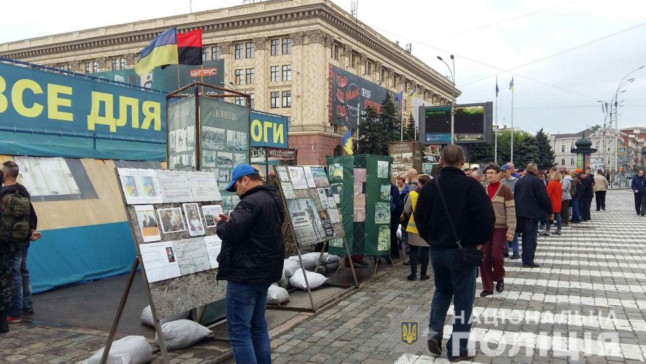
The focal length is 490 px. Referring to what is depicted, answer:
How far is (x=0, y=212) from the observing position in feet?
18.5

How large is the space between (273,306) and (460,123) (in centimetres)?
2896

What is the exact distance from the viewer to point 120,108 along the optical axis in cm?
1057

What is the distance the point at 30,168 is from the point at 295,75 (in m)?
45.5

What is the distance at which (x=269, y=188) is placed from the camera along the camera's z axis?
407 centimetres

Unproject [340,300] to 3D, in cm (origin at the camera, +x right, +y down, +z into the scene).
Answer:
(26, 173, 722)

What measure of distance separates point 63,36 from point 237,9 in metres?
26.1

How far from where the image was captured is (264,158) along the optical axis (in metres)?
14.9

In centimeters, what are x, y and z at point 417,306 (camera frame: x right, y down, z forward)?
(129, 168, 668)

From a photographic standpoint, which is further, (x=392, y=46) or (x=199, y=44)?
(x=392, y=46)

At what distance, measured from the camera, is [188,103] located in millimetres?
6391

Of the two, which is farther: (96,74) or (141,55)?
(96,74)

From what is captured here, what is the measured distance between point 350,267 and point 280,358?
5207 millimetres

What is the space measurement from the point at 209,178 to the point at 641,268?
8339 mm

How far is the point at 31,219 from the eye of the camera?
614cm

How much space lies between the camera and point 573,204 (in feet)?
59.9

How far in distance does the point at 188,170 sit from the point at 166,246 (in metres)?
0.95

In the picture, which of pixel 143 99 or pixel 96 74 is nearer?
pixel 143 99

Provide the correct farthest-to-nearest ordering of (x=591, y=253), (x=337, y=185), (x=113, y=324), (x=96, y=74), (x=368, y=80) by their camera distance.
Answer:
(x=368, y=80) > (x=96, y=74) > (x=591, y=253) > (x=337, y=185) > (x=113, y=324)

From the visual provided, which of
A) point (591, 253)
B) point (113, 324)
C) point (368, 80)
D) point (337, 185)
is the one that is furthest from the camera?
point (368, 80)

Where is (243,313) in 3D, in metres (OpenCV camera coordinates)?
(-0.62, 1.02, 3.82)

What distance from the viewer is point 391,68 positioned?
227 ft

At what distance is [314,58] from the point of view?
51.8m
